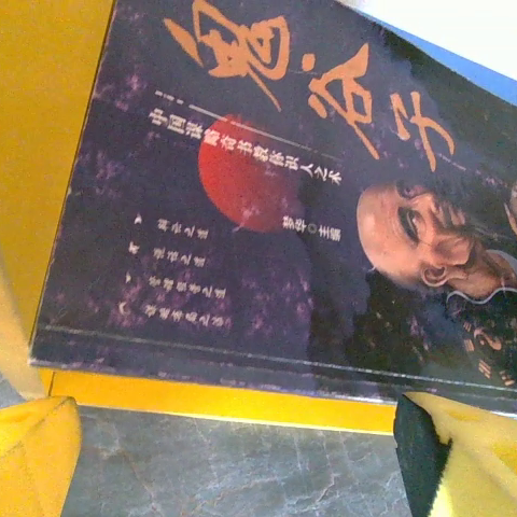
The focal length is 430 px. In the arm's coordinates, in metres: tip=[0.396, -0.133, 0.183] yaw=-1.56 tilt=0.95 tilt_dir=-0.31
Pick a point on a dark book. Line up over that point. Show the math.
Dark book: pixel (320, 215)
Where the gripper would land: (117, 440)
Offset right in the image ≈ 0.035 m
Offset up in the image ≈ 0.064 m
Image right, in the arm's axes = (cos(yaw), sin(yaw)) = (cos(-1.56), sin(-1.56)) = (0.011, -1.000)
Image up, in the arm's axes = (-sin(yaw), cos(yaw)) = (1.000, 0.011)
Move = offset right · image right + offset up · image up = 0.035 · (0.011, -1.000) + 0.064 · (1.000, 0.011) = (0.064, -0.034) m
Goal = tip + move = (0.396, -0.133) + (0.064, -0.034) = (0.460, -0.167) m
Distance to move = √(0.064² + (-0.034)²) = 0.072 m
Already lined up (within 0.02 m)? 0.072 ≥ 0.02, so no
